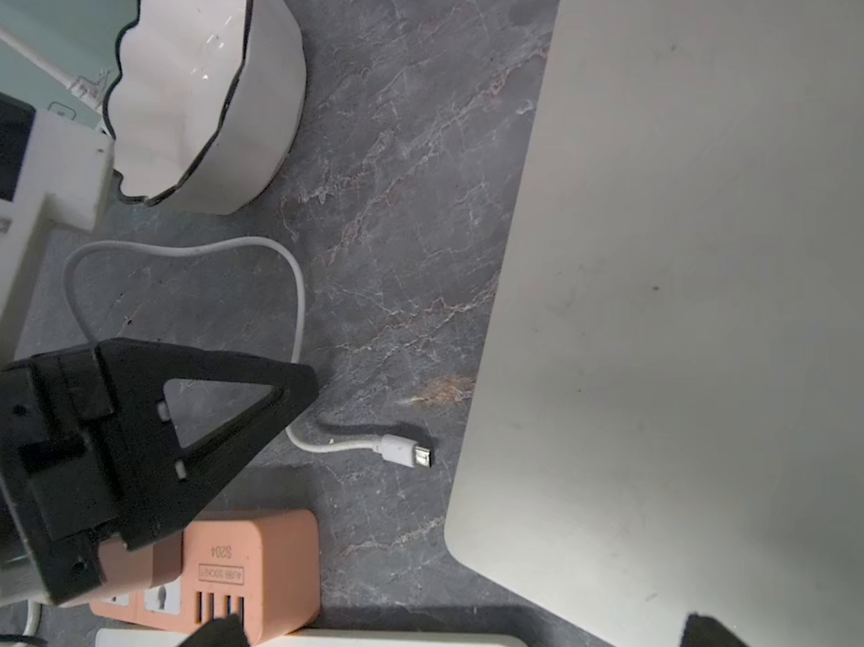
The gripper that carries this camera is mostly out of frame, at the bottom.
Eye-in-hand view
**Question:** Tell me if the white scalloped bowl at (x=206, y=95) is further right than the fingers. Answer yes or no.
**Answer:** No

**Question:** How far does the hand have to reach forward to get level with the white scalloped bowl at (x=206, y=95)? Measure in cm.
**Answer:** 26.8 centimeters

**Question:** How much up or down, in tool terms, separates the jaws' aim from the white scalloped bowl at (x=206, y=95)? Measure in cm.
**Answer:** 10.8 centimeters up

